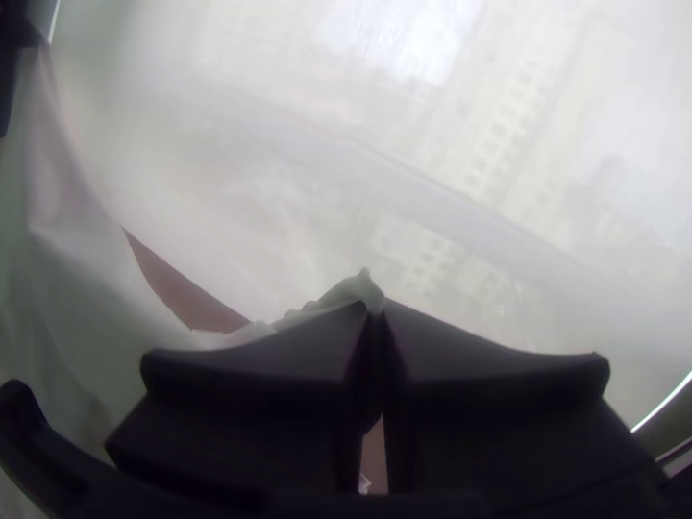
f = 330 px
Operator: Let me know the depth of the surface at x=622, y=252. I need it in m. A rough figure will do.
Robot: Approx. 0.35 m
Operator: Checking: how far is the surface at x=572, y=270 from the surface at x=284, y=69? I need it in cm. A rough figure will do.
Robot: Approx. 49 cm
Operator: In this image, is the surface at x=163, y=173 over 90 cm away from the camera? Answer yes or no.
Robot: No
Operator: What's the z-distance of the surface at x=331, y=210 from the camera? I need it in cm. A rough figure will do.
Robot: Approx. 46 cm
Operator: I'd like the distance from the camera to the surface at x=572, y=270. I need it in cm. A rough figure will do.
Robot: Approx. 38 cm
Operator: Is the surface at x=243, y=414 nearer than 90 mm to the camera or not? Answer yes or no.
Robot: Yes
